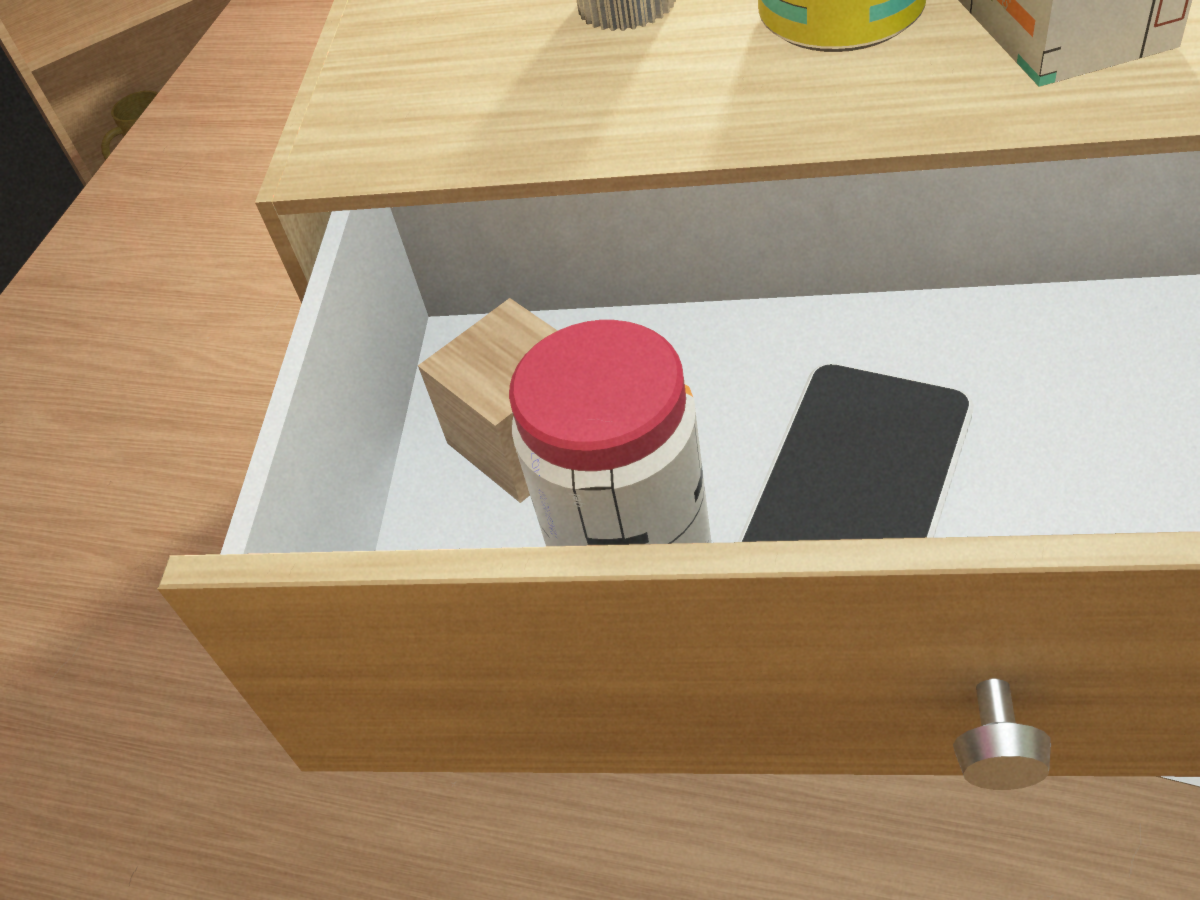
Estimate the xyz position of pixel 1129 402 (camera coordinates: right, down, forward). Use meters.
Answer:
(0.226, -0.020, 0.504)

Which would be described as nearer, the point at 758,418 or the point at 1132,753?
the point at 1132,753

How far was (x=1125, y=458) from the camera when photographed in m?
0.486

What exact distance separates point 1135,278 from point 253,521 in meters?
0.409

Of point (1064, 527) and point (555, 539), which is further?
point (1064, 527)

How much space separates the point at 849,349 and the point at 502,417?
0.172m

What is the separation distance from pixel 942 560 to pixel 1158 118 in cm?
19.7

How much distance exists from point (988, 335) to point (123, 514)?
53.1cm

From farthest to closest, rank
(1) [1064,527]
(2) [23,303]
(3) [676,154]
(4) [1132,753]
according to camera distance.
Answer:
(2) [23,303] → (1) [1064,527] → (3) [676,154] → (4) [1132,753]

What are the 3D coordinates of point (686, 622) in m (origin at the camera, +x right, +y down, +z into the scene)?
(0.025, 0.050, 0.346)

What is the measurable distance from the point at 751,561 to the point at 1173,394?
10.76 inches

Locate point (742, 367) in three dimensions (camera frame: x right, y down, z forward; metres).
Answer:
(0.066, -0.038, 0.548)

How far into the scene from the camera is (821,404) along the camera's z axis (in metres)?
0.517

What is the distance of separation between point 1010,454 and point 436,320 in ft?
0.928

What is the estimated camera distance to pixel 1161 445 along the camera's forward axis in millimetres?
488

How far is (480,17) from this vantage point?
20.23 inches

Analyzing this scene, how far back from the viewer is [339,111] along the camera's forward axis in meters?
0.483

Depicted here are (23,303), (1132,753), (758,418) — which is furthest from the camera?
(23,303)

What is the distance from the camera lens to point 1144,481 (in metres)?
0.478

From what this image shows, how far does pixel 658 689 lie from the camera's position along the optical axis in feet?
1.244

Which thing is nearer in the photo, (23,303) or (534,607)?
(534,607)

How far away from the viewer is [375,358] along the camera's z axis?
52.0 cm

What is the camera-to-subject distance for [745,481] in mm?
506
